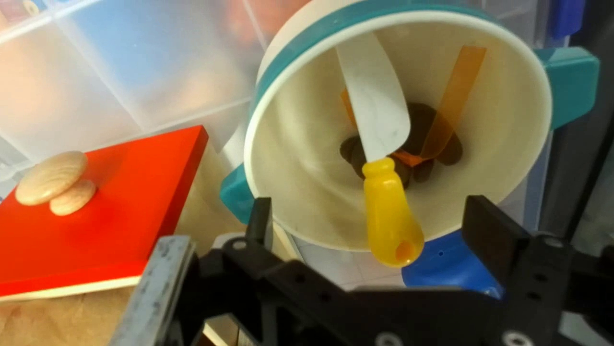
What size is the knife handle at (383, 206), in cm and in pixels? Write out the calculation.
True size ≈ 5.4 cm
Edge pixels: (366, 163), (406, 265)
Size in pixels = √((406 − 366)² + (265 − 163)²) = 110 px
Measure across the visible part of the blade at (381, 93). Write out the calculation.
True size ≈ 2.3 cm
Edge pixels: (351, 102), (401, 88)
Size in pixels = √((401 − 351)² + (102 − 88)²) = 52 px
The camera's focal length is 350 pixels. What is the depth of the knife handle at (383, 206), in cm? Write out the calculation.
Depth = focal length × true size / size in pixels = 350 × 5.4 / 110 = 17.2 cm
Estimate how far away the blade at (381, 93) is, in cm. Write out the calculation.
Depth = focal length × true size / size in pixels = 350 × 2.3 / 52 = 15.5 cm
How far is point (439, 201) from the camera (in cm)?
19.2
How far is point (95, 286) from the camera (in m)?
0.14
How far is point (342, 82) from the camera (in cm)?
18.7
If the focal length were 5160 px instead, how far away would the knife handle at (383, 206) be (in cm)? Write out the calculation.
Depth = focal length × true size / size in pixels = 5160 × 5.4 / 110 = 253.3 cm
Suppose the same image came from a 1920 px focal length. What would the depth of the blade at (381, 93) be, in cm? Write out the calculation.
Depth = focal length × true size / size in pixels = 1920 × 2.3 / 52 = 84.9 cm
